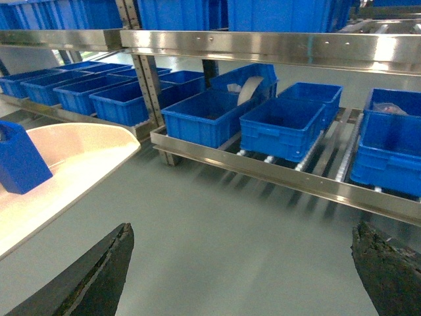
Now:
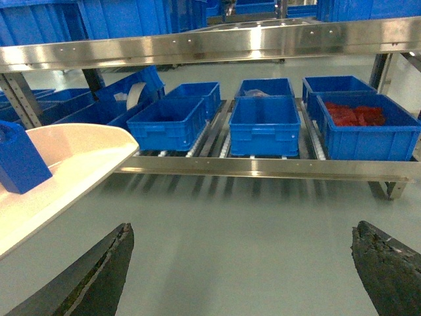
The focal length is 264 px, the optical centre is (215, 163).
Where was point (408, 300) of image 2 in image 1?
on the gripper
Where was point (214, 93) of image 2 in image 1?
[336, 99]
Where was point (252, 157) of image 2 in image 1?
[377, 189]
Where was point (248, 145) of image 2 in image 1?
[377, 174]
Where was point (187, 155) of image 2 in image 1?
[297, 168]
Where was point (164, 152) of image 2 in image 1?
[271, 158]
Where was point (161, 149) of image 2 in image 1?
[269, 153]
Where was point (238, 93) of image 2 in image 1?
[368, 105]
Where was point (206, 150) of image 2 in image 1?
[321, 167]
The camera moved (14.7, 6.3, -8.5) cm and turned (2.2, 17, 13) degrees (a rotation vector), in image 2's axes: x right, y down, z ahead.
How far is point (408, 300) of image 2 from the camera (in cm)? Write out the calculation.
Same point in image 1: it moves with the camera, so can't triangulate
Depth ≈ 7.3 cm
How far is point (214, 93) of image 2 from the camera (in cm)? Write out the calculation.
Same point in image 1: (336, 99)
Lens distortion: small
Corrected for the turn = (336, 99) rotated by (-2.2, -17, -13) degrees = (236, 99)
Shift in x = 236 - 214 = 22 px
Pixels from centre = 236 - 215 = 21 px
Depth = (focal length * move right - pixels from centre * move ahead) / shift = (264 * 14.7 - 21 * (-8.5)) / 22 = (3880.8 - (-178.5)) / 22 = 4059.3 / 22 = 184.5 cm
